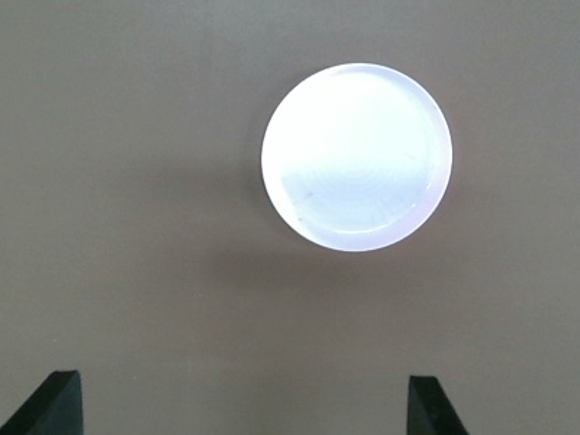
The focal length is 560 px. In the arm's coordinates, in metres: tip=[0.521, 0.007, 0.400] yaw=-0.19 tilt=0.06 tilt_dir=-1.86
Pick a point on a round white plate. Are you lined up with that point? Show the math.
Round white plate: at (358, 141)
Spot straight below the gripper: (274, 176)
Error right in the picture ≈ 0.082 m
Error up in the picture ≈ 0.033 m
Picture right, in the arm's axes = (cos(yaw), sin(yaw)) = (cos(-0.19), sin(-0.19)) = (0.982, -0.189)
Picture up, in the arm's axes = (-sin(yaw), cos(yaw)) = (0.189, 0.982)
Move = error right · picture right + error up · picture up = 0.082 · (0.982, -0.189) + 0.033 · (0.189, 0.982) = (0.087, 0.017) m
Goal = tip + move = (0.521, 0.007) + (0.087, 0.017) = (0.608, 0.024) m
Length of the move = √(0.087² + 0.017²) = 0.089 m
Lined up (within 0.02 m)? 0.089 ≥ 0.02, so no
